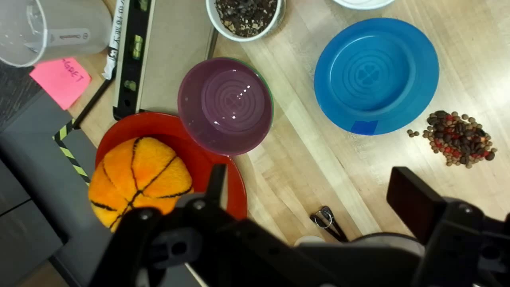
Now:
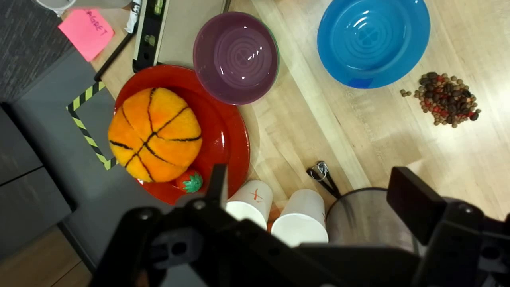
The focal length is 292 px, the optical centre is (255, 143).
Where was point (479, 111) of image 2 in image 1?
[494, 150]
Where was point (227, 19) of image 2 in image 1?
[213, 64]
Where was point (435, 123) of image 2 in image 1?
[447, 164]
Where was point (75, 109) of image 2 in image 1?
[62, 138]
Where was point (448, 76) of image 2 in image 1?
[459, 115]
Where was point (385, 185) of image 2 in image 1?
[397, 230]
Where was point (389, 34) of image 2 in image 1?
[391, 72]
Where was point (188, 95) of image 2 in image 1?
[175, 143]
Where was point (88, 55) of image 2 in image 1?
[64, 103]
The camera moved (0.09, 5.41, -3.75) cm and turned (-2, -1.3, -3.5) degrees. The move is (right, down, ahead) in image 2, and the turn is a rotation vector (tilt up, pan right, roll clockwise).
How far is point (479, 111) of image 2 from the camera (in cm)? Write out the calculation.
Same point in image 1: (494, 150)
Lens distortion: small
Without the rotation = (494, 150) rotated by (2, 1.3, 3.5) degrees = (504, 155)
Disparity in y = 155 - 111 = 44 px
Pixels from centre = 155 - 143 = 12 px
Depth = (focal length * move down - pixels from centre * move ahead) / disparity = (292 * 5.41 - 12 * (-3.75)) / 44 = (1579.72 - (-45)) / 44 = 1624.72 / 44 = 36.9 cm
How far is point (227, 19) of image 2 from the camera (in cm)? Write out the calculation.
Same point in image 1: (213, 64)
Lens distortion: small
Without the rotation = (213, 64) rotated by (2, 1.3, 3.5) degrees = (225, 51)
Disparity in y = 51 - 19 = 32 px
Pixels from centre = 51 - 143 = -92 px
Depth = (focal length * move down - pixels from centre * move ahead) / disparity = (292 * 5.41 - (-92) * (-3.75)) / 32 = (1579.72 - 345) / 32 = 1234.72 / 32 = 38.6 cm
